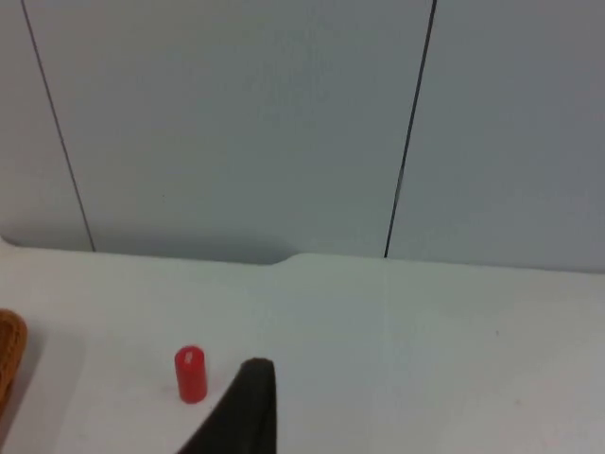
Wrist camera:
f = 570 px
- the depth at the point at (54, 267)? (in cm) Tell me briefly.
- About 74.8 cm.
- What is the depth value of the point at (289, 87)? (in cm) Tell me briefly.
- Close to 61.3 cm.
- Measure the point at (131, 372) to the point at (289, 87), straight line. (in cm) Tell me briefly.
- Just about 35.3 cm.
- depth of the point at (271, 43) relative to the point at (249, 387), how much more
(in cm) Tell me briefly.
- About 47.9 cm.
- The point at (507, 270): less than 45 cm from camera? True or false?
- False
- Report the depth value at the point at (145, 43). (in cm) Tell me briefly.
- Roughly 59.1 cm from the viewpoint.
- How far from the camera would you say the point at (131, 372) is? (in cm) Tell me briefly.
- It's roughly 63.5 cm from the lens.
